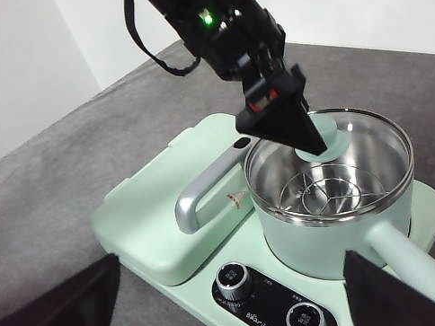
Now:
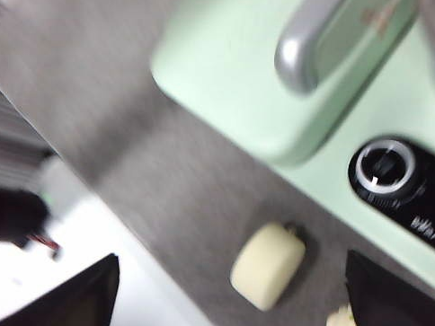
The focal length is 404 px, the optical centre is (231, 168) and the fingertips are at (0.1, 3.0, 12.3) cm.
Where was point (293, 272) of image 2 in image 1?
out of view
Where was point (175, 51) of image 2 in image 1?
[112, 209]
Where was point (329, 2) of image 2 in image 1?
[209, 182]
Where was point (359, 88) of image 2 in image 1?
[223, 239]
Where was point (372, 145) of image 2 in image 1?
[226, 264]
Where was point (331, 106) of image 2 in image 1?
[205, 242]
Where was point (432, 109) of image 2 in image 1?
[263, 250]
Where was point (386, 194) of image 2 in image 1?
[232, 294]
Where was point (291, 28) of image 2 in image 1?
[186, 191]
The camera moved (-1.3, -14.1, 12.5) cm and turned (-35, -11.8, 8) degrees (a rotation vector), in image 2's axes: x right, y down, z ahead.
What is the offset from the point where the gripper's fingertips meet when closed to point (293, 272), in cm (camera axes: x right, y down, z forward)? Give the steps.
In image 1: out of view, so can't triangulate
Depth ≈ 31.9 cm
Right of the camera = (x - centre x) · depth / focal length = (293 - 231) · 31.9 / 404 = 4.9 cm
Down from the camera = (y - centre y) · depth / focal length = (272 - 168) · 31.9 / 404 = 8.2 cm
From the fingertips = (right, down, depth) - fingertips = (4.9, 8.2, 31.9) - (0.1, 3.0, 12.3) = (4.8, 5.2, 19.6) cm
Between the fingers? no
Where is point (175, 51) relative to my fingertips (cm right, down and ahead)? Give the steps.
In image 1: (112, 209)
Lens distortion: small
Corrected for the turn = (112, 209) rotated by (35, 11.8, -8) degrees = (180, -41)
Disparity in y = -41 - 51 = -92 px
Pixels from centre = -41 - 168 = -209 px
Depth = (focal length · move down - pixels from centre · move ahead) / disparity = (404 · (-14.1) - (-209) · 12.5) / (-92) = (-5696.4 - (-2612.5)) / (-92) = -3083.9 / (-92) = 33.5 cm
Right of the camera = (x - centre x) · depth / focal length = (175 - 231) · 33.5 / 404 = -4.6 cm
Down from the camera = (y - centre y) · depth / focal length = (51 - 168) · 33.5 / 404 = -9.7 cm
From the fingertips = (right, down, depth) - fingertips = (-4.6, -9.7, 33.5) - (0.1, 3.0, 12.3) = (-4.7, -12.7, 21.2) cm
Between the fingers? no
